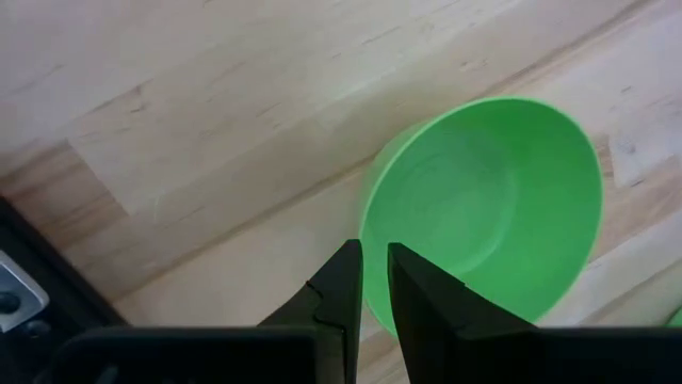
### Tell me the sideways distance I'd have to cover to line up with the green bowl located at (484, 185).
2.6 inches right

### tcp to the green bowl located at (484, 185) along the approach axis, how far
3.2 inches

